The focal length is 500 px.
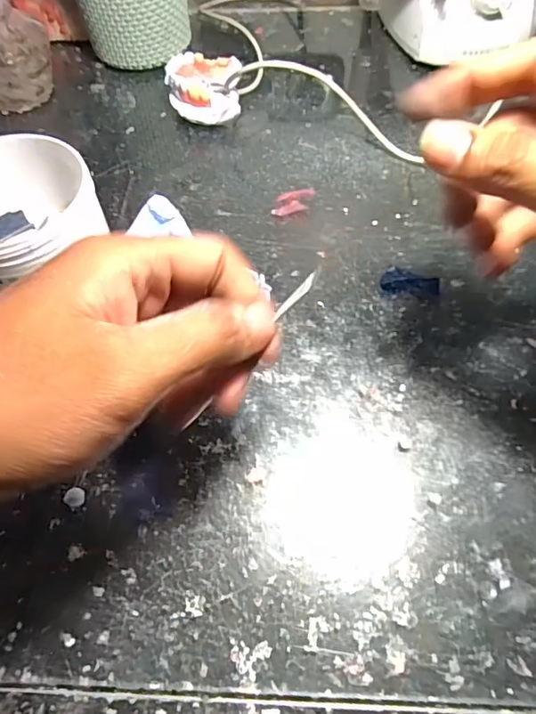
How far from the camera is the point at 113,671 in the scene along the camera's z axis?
20.5cm

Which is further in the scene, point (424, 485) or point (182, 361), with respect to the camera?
point (424, 485)

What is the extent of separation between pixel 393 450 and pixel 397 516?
0.108 ft

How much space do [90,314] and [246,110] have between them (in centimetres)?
32.0

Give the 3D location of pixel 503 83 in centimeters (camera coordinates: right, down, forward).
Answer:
(8.8, -10.2, 18.8)

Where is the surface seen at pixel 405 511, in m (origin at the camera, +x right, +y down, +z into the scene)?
(0.064, 0.072, 0.236)

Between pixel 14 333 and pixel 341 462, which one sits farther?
pixel 341 462

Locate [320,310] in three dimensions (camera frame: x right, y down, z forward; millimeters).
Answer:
(31, -28, 297)

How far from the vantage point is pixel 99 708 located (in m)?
0.20

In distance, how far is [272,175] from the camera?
366 millimetres

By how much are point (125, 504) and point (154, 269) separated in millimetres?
125

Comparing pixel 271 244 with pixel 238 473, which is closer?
pixel 238 473

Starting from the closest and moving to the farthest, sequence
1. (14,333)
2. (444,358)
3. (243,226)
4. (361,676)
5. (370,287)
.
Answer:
(14,333), (361,676), (444,358), (370,287), (243,226)

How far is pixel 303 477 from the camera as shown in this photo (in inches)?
9.69

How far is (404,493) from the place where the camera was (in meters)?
0.24

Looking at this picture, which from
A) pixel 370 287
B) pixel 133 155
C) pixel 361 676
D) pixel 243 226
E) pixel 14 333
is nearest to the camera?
pixel 14 333

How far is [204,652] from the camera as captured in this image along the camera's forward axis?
208 mm

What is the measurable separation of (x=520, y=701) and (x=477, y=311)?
0.630 ft

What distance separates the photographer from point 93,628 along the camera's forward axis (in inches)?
8.42

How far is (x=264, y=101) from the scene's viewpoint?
41.5 cm

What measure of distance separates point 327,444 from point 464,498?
69 millimetres

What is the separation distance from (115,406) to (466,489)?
177 mm

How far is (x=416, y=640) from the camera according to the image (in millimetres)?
208
